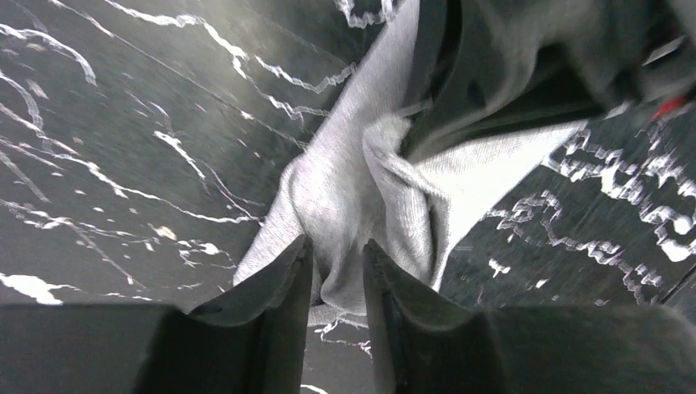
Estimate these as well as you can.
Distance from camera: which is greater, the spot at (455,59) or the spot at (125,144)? the spot at (125,144)
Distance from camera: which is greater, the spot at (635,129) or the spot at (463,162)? the spot at (635,129)
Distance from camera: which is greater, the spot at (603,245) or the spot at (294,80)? the spot at (603,245)
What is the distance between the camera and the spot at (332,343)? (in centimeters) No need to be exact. 21cm
